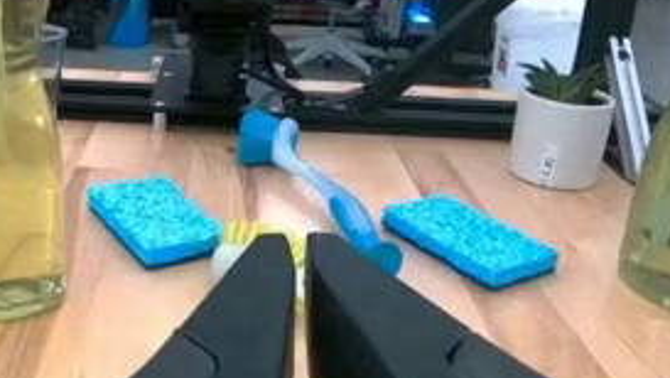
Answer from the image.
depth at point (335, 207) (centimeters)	57
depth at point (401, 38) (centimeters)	444
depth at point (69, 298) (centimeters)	45
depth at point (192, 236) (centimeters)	51
